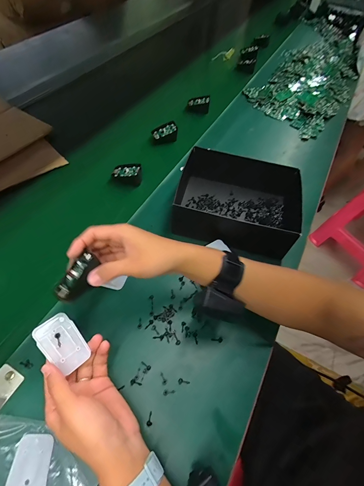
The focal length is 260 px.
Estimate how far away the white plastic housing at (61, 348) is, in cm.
32.6
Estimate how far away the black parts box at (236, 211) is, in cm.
53.8
